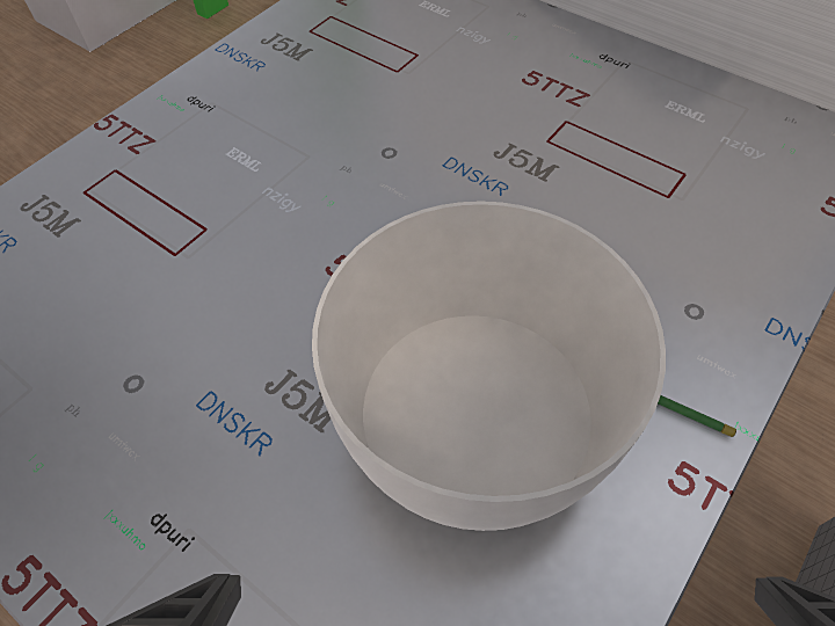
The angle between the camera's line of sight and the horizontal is 56°.
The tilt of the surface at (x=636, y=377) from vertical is 6°.
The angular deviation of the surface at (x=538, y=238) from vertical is 2°.
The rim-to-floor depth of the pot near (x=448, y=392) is 12.3 centimeters.
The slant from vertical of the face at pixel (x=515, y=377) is 90°.
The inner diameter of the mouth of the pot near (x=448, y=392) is 22.7 centimeters.
